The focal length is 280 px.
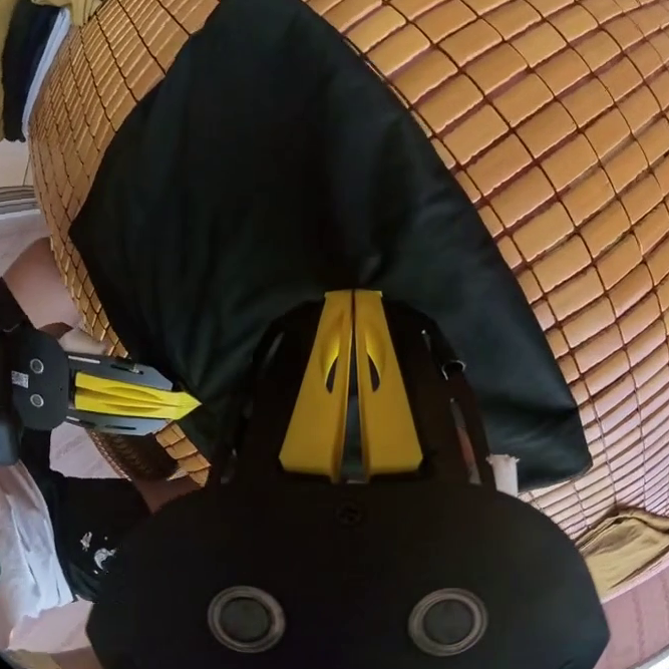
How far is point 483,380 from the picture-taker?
0.147 m

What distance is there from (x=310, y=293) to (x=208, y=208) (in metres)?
0.085

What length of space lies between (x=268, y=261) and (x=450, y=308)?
104 millimetres

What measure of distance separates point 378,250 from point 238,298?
0.303ft

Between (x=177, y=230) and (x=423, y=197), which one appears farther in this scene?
(x=177, y=230)

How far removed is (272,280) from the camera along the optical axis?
159 millimetres

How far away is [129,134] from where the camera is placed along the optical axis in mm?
145

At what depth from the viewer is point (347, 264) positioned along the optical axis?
14.2cm

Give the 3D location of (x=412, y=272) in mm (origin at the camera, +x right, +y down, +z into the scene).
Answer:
(39, -30, 134)

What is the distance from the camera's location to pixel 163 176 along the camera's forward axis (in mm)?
152

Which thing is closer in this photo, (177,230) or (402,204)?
(402,204)

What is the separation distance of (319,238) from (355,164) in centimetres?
4.2

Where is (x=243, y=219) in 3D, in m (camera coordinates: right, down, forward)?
(-0.054, -0.065, 0.149)

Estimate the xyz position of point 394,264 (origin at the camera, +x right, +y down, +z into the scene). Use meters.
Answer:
(0.030, -0.034, 0.134)

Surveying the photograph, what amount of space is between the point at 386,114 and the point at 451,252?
7.4 centimetres

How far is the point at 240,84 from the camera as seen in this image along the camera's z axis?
4.46 inches

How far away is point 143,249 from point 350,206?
162 millimetres

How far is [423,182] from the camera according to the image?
4.46 inches

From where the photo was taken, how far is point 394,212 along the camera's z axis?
0.123 m

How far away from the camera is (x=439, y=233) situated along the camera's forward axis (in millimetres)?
121

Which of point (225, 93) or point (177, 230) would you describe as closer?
point (225, 93)
